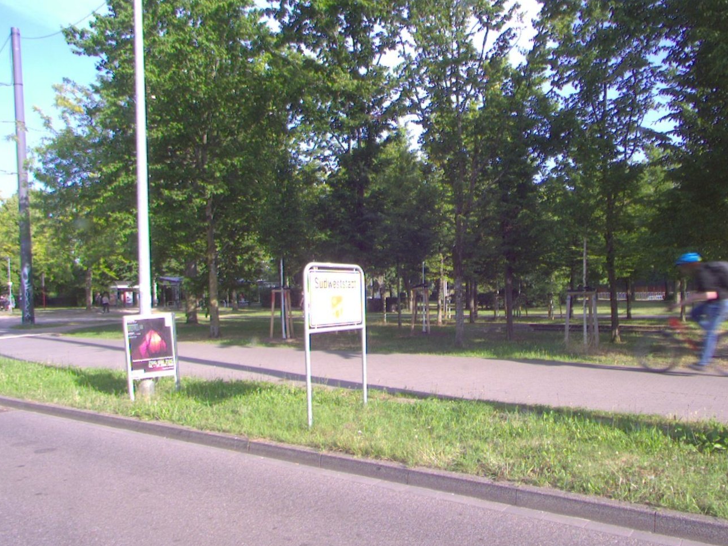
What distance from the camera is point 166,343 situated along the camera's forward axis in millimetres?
8646

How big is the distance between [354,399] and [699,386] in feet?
15.5

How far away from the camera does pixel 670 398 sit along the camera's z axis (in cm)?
655

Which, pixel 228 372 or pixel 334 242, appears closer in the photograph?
pixel 228 372

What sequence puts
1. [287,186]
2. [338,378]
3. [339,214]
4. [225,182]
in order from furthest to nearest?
[225,182] > [287,186] > [339,214] > [338,378]

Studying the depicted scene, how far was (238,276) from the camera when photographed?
19.9 m

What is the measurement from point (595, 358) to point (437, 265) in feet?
43.8

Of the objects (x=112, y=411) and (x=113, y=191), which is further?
(x=113, y=191)

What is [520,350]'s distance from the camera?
1130 cm

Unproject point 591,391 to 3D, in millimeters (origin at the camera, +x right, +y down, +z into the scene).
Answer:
(3070, 1523, 7186)

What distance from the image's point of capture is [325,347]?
14.0 meters

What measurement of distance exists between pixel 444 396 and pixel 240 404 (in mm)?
2681

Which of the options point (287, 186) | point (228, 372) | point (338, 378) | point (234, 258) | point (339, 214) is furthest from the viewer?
point (234, 258)

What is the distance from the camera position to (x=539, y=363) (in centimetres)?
969

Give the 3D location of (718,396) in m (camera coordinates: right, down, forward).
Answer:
(4.45, 1.48, 6.52)

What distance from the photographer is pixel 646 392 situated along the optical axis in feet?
22.9

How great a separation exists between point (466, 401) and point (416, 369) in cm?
281

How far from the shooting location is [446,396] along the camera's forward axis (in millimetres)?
7149

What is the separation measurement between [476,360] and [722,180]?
5263 millimetres

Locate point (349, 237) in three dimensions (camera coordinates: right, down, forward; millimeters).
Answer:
(-333, -846, 14212)

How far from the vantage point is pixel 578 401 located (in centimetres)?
664

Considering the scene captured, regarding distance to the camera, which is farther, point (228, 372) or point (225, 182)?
point (225, 182)

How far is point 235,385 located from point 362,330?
2.82 m
